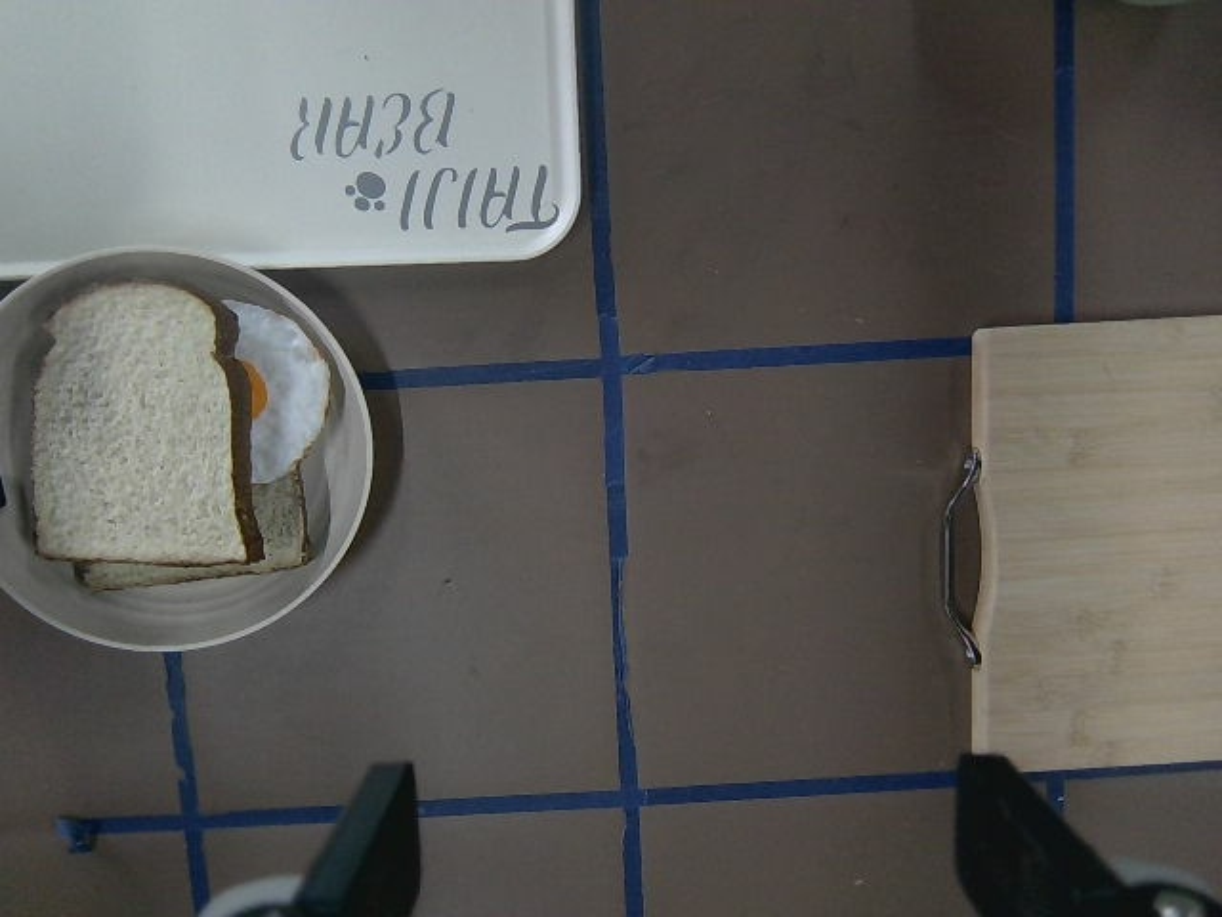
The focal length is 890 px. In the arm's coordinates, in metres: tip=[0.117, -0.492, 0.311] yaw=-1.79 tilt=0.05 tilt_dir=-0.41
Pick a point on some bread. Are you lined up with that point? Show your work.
Bread: at (134, 423)
Where the gripper would land: (634, 529)
Error right in the picture ≈ -0.241 m
Error up in the picture ≈ 0.063 m
Picture right, in the arm's axes = (cos(yaw), sin(yaw)) = (cos(-1.79), sin(-1.79)) = (-0.217, -0.976)
Picture up, in the arm's axes = (-sin(yaw), cos(yaw)) = (0.976, -0.217)
Move = error right × picture right + error up × picture up = -0.241 × (-0.217, -0.976) + 0.063 × (0.976, -0.217) = (0.114, 0.222) m
New position = tip + move = (0.117, -0.492) + (0.114, 0.222) = (0.231, -0.270) m
Length of the move = √(0.114² + 0.222²) = 0.250 m
Lined up (within 0.02 m)? 0.250 ≥ 0.02, so no
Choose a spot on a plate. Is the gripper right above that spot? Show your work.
Plate: at (189, 623)
Where the gripper would land: (634, 529)
Error right in the picture ≈ -0.230 m
Error up in the picture ≈ -0.041 m
Picture right, in the arm's axes = (cos(yaw), sin(yaw)) = (cos(-1.79), sin(-1.79)) = (-0.217, -0.976)
Picture up, in the arm's axes = (-sin(yaw), cos(yaw)) = (0.976, -0.217)
Move = error right × picture right + error up × picture up = -0.230 × (-0.217, -0.976) + (-0.041) × (0.976, -0.217) = (0.010, 0.233) m
New position = tip + move = (0.117, -0.492) + (0.010, 0.233) = (0.127, -0.259) m
Length of the move = √(0.010² + 0.233²) = 0.233 m
Lined up (within 0.02 m)? 0.233 ≥ 0.02, so no
